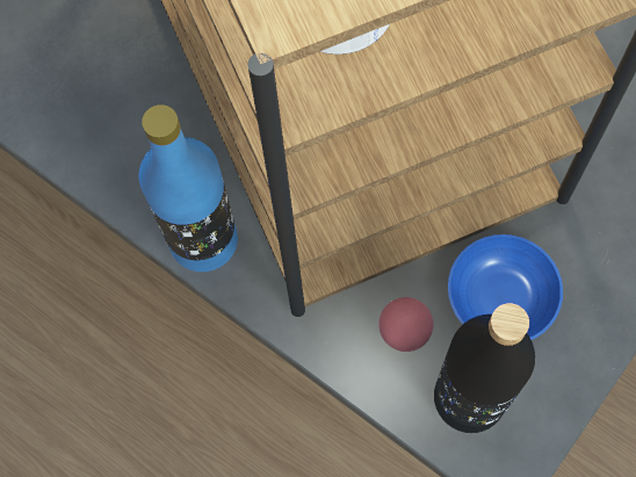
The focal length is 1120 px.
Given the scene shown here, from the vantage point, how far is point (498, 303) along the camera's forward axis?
1.19 m

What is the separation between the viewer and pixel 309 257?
1.06 meters

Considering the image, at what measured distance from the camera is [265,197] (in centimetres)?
108.1

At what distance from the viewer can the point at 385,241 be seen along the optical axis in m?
1.21

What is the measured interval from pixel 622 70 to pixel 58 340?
1.23 meters

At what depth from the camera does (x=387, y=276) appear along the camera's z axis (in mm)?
1206

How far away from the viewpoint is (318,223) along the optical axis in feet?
3.51

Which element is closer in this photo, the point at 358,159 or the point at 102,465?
the point at 358,159

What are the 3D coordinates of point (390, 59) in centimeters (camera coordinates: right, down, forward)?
(5.4, -13.2, 82.5)

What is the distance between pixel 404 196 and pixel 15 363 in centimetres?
103.7

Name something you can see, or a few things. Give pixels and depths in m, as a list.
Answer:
- bottle (186, 194): 1.023 m
- bowl (506, 281): 1.197 m
- ball (405, 324): 1.130 m

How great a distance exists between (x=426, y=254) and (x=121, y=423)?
2.730 ft

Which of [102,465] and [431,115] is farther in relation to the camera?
[102,465]

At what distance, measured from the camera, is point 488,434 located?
1.15 meters

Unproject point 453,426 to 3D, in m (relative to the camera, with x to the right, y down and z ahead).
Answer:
(0.138, 0.193, 1.143)

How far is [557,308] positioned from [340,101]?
45.0 cm

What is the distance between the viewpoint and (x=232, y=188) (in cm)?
124.4

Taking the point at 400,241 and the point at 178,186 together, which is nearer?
the point at 178,186
